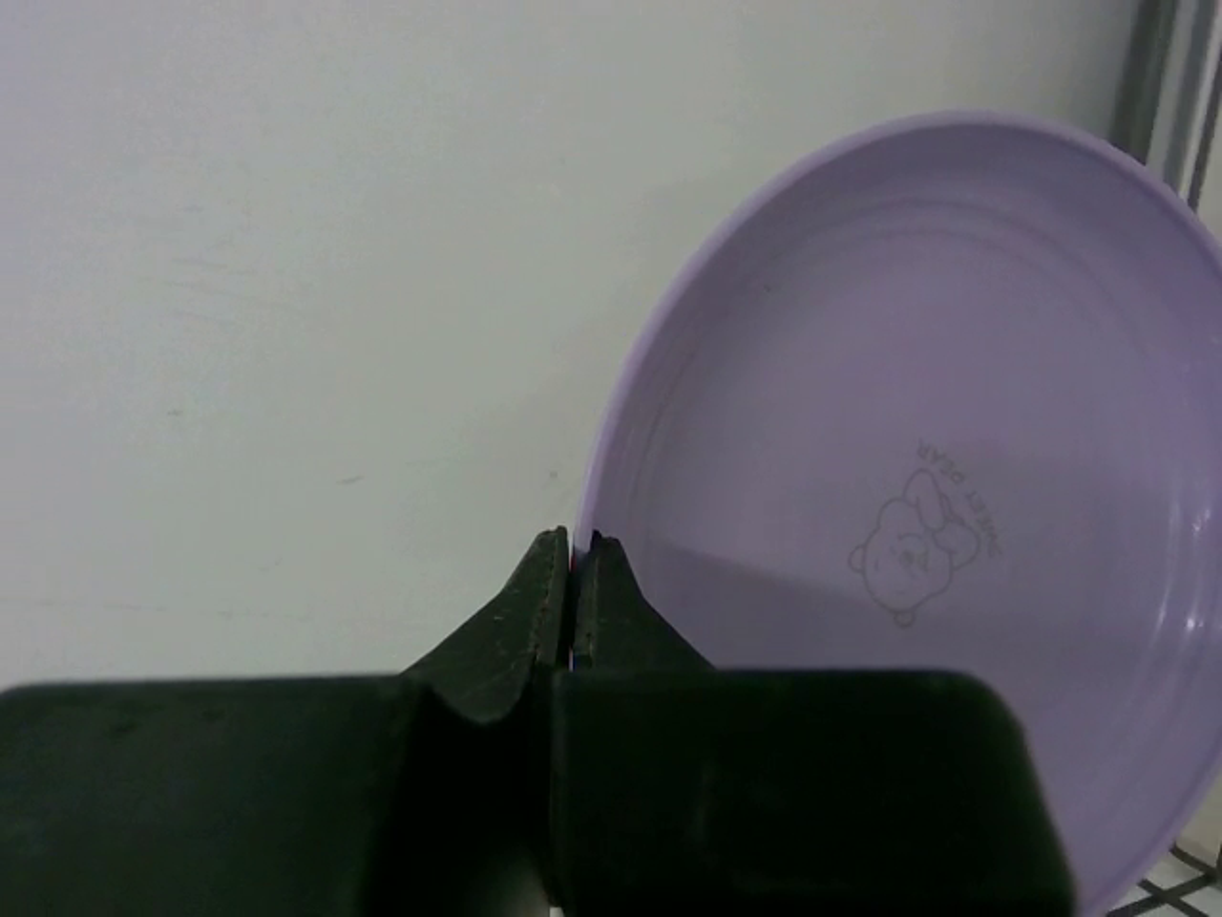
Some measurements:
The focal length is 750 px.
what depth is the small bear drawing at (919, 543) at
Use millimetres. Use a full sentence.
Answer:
In this image, the depth of the small bear drawing at (919, 543) is roughly 172 mm.
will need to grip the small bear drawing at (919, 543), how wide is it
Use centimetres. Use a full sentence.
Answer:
To grasp the small bear drawing at (919, 543), the gripper must open about 2.8 cm.
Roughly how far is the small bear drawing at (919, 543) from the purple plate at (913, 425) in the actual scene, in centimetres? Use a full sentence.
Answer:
A straight line from the small bear drawing at (919, 543) to the purple plate at (913, 425) would be 2.7 cm long.
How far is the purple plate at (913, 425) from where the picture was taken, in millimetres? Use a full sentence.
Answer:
The z-distance from the camera to the purple plate at (913, 425) is 169 mm.
